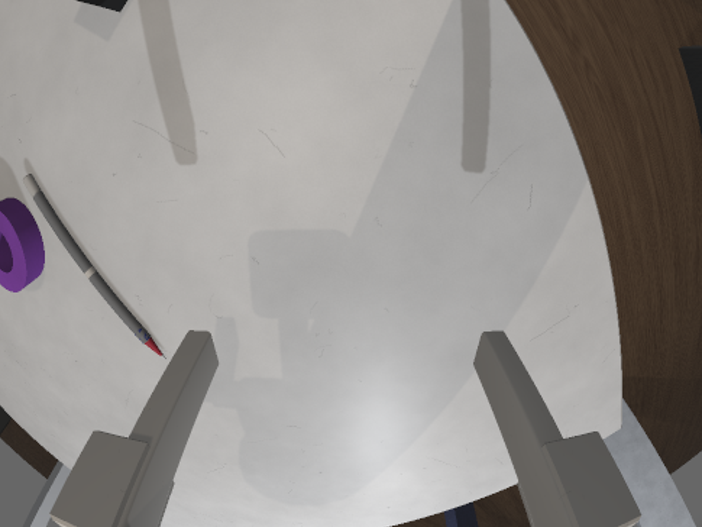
Question: If I want the fingers aimed exactly at the roll of tape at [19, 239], how do I shift them without going forward?
Answer: 19.8 cm left and 4.3 cm up.

Question: I want to know the distance between the gripper fingertips and the pen.
Answer: 15.9 cm.

Question: lateral/vertical alignment correction for the spot at [200, 514]
Answer: 18.0 cm left and 32.3 cm down.

Question: how far in front of the tool tip is the roll of tape, along the approach
Answer: 3.0 cm.

Question: Euclidean distance, fingertips → the spot at [306, 54]?
Answer: 12.2 cm.

Question: In this picture, the spot at [552, 106] is left of the gripper or right?
Answer: Right.

Question: up or down in the picture so the gripper points at the spot at [552, 106]
Answer: Up.

Question: Estimate how much forward motion is left before the fingertips draw level with the spot at [200, 514].
Answer: 4.9 cm.

